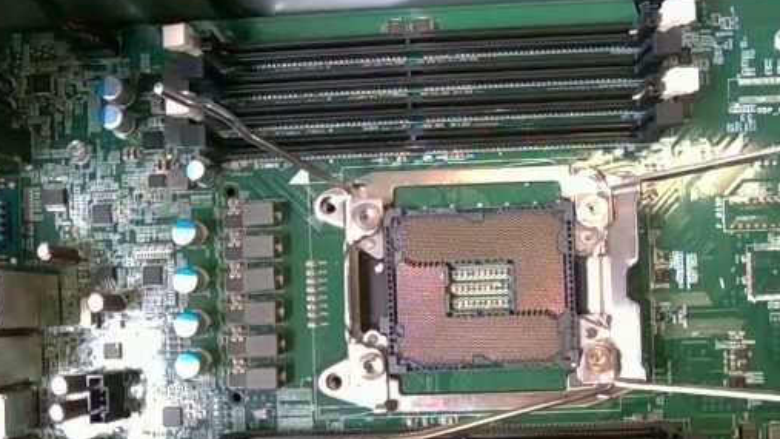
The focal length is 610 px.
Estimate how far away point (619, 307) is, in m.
0.181
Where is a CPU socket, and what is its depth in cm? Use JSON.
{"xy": [510, 285], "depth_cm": 19.0}
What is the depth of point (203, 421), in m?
0.196
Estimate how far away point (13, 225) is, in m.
0.196
